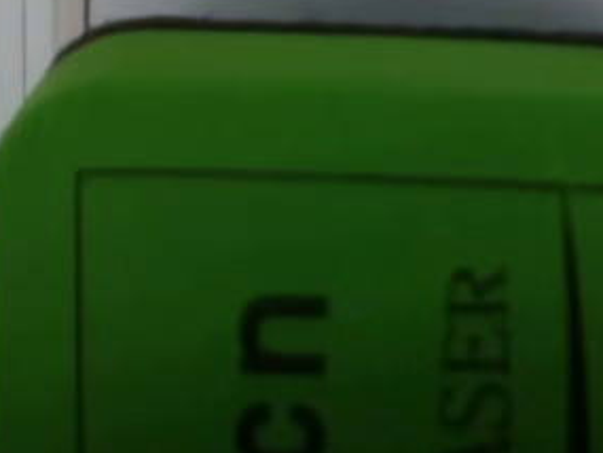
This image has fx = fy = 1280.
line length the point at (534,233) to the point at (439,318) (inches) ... 0.4
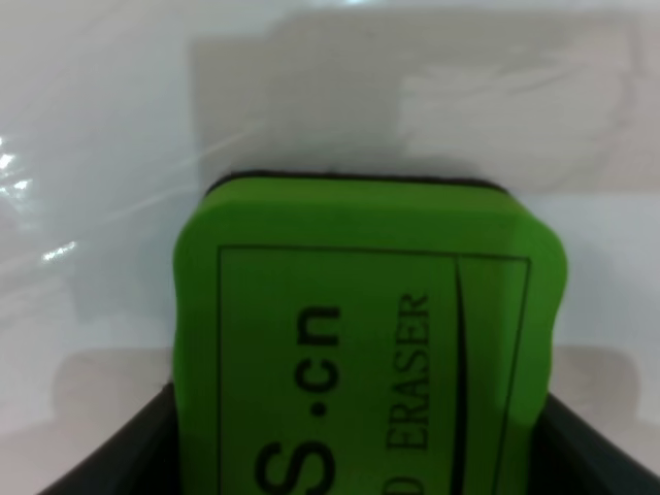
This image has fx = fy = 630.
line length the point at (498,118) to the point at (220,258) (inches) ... 2.1
